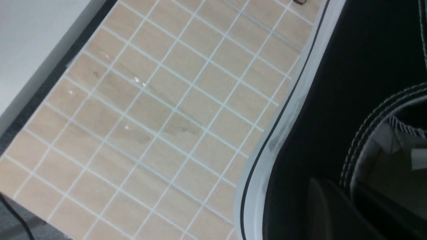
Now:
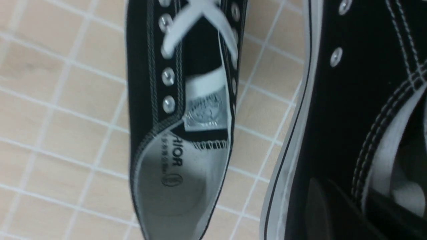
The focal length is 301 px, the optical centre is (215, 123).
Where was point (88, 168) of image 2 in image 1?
[199, 203]
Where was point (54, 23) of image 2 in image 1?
[203, 107]
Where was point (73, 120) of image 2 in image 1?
[198, 168]
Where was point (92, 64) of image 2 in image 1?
[219, 135]
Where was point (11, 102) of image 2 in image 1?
[165, 149]
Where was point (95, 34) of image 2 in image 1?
[225, 117]
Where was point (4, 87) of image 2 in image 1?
[164, 140]
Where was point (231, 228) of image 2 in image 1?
out of view
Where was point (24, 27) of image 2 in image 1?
[185, 107]
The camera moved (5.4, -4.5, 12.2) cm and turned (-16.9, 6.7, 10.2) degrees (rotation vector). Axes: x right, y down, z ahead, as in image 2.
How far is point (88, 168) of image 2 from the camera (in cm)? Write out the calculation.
Same point in image 1: (199, 203)
Lens distortion: small
Corrected for the turn = (199, 203) rotated by (16.9, -6.7, -10.2) degrees = (171, 118)
Parallax in x = 171 − 88 = 83 px
Pixels from centre = 171 − 215 = -44 px
Depth = (focal length × move right − pixels from centre × move ahead) / parallax = (301 × 5.4 − (-44) × 12.2) / 83 = (1625.4 − (-536.8)) / 83 = 2162.2 / 83 = 26.1 cm
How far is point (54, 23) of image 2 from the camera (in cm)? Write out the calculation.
Same point in image 1: (203, 107)
Lens distortion: small
Corrected for the turn = (203, 107) rotated by (16.9, -6.7, -10.2) degrees = (154, 19)
Parallax in x = 154 − 54 = 100 px
Pixels from centre = 154 − 215 = -61 px
Depth = (focal length × move right − pixels from centre × move ahead) / parallax = (301 × 5.4 − (-61) × 12.2) / 100 = (1625.4 − (-744.2)) / 100 = 2369.6 / 100 = 23.7 cm
